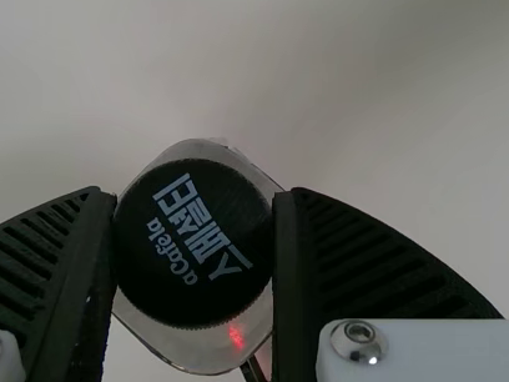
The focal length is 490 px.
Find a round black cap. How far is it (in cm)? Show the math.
Location: (192, 222)
Edges: (193, 160), (193, 327)
Apparent span = 327 − 160 = 167 px
Actual span ≈ 4.0 cm
Depth = focal length × actual span / apparent span = 490 × 4.0 / 167 = 11.7 cm
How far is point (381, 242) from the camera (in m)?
0.10
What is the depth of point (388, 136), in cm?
32.7
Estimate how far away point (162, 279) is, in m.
0.11
